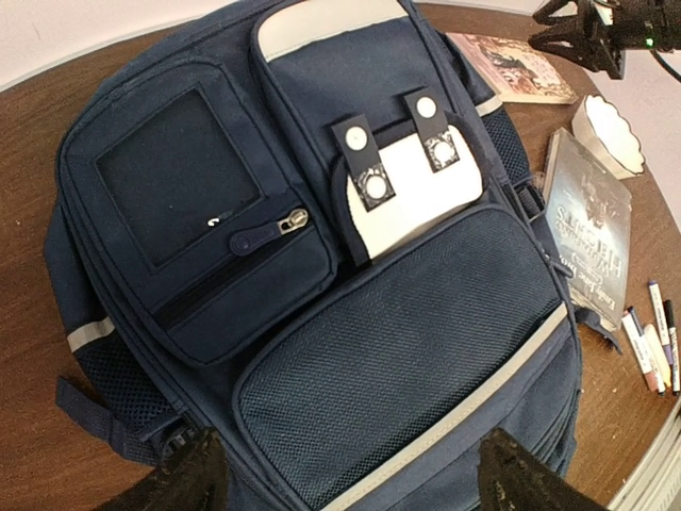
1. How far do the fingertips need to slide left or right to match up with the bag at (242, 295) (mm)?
left by 62 millimeters
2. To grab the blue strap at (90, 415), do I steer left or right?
left
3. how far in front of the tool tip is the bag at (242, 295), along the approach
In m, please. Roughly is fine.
roughly 0.11 meters
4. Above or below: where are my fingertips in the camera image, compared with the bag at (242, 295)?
below
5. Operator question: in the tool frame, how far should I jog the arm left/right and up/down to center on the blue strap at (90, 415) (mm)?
left by 175 millimeters; down by 78 millimeters
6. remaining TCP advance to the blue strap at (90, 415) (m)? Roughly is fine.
roughly 0.06 meters
